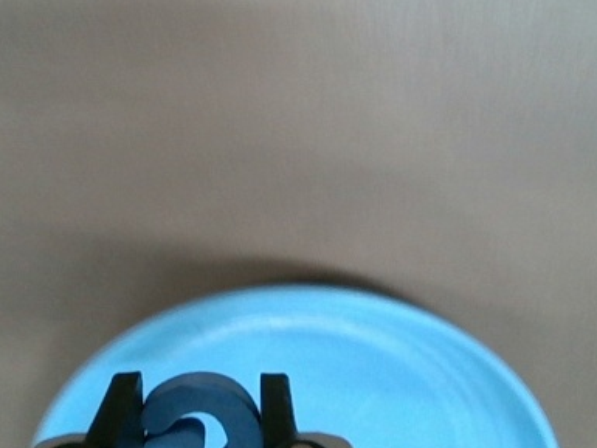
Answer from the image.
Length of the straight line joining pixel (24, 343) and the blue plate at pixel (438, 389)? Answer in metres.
0.158

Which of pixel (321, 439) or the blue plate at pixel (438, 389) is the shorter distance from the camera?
pixel (321, 439)

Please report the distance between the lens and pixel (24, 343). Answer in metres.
0.224

